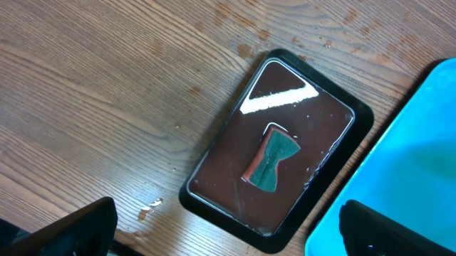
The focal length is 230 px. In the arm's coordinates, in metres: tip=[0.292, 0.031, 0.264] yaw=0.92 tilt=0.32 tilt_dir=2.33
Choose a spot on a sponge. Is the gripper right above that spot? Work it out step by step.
Sponge: at (279, 146)
Spot straight below the gripper: (218, 126)
Offset right in the image: about 0.096 m
Offset up in the image: about -0.031 m
Image right, in the arm's axes = (cos(yaw), sin(yaw)) = (cos(0.92), sin(0.92)) = (0.606, 0.796)
Image up, in the arm's axes = (-sin(yaw), cos(yaw)) = (-0.796, 0.606)
Move = offset right * image right + offset up * image up = 0.096 * (0.606, 0.796) + (-0.031) * (-0.796, 0.606) = (0.083, 0.058) m
Goal = tip + move = (0.292, 0.031) + (0.083, 0.058) = (0.375, 0.089) m
Length of the move = sqrt(0.083^2 + 0.058^2) = 0.101 m
Lined up (within 0.02 m)? 0.101 >= 0.02, so no
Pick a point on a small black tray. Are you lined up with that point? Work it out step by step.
Small black tray: at (271, 244)
Spot straight below the gripper: (218, 126)
Offset right in the image: about 0.089 m
Offset up in the image: about -0.195 m
Image right, in the arm's axes = (cos(yaw), sin(yaw)) = (cos(0.92), sin(0.92)) = (0.606, 0.796)
Image up, in the arm's axes = (-sin(yaw), cos(yaw)) = (-0.796, 0.606)
Move = offset right * image right + offset up * image up = 0.089 * (0.606, 0.796) + (-0.195) * (-0.796, 0.606) = (0.209, -0.047) m
Goal = tip + move = (0.292, 0.031) + (0.209, -0.047) = (0.501, -0.016) m
Length of the move = sqrt(0.209^2 + (-0.047)^2) = 0.214 m
Lined up (within 0.02 m)? 0.214 >= 0.02, so no
